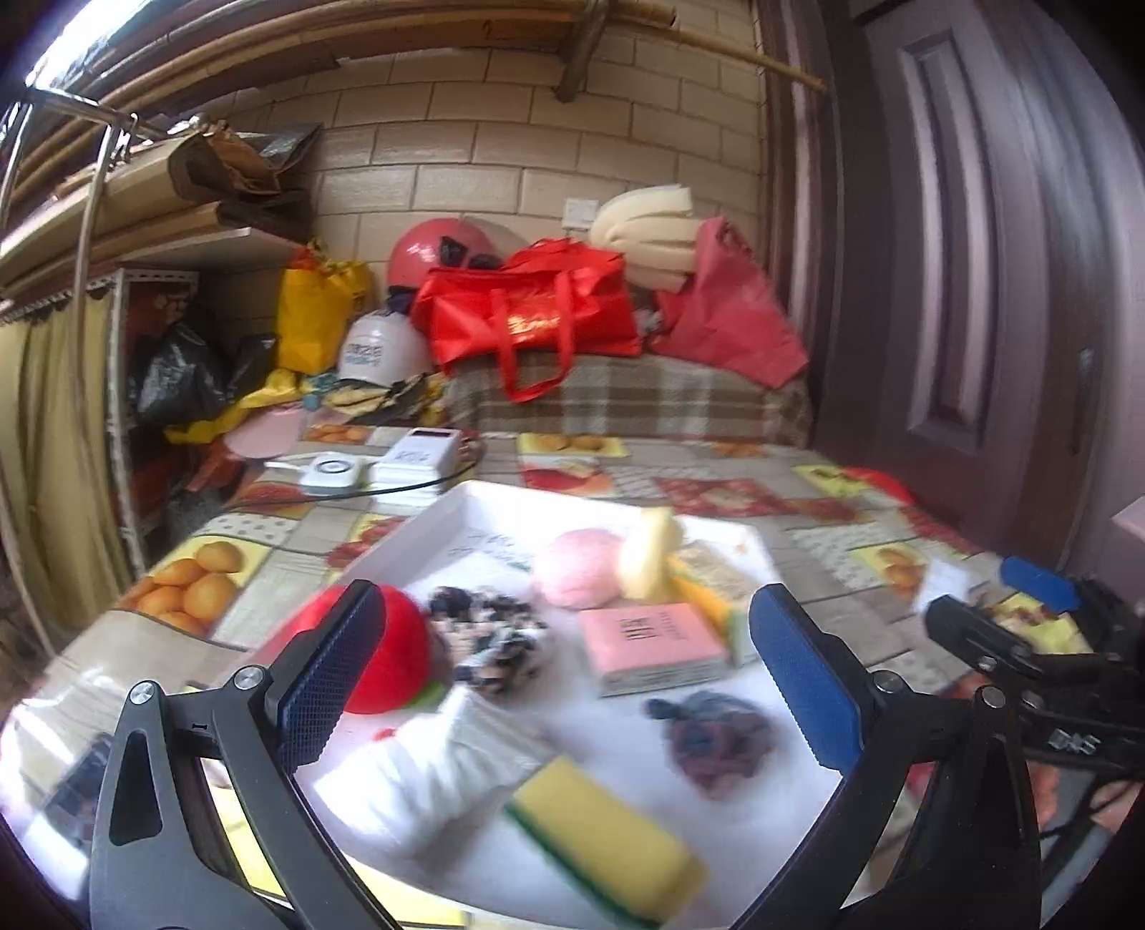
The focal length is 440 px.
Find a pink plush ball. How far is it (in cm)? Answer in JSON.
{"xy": [574, 569], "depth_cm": 26.4}
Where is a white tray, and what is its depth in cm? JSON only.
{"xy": [483, 534], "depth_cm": 35.6}
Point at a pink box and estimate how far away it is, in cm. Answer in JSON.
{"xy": [637, 647], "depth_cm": 20.5}
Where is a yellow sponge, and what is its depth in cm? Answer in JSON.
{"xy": [602, 825], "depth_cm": 10.2}
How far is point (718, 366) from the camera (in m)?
0.799
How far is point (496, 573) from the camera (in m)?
0.280
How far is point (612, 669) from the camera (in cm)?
19.2
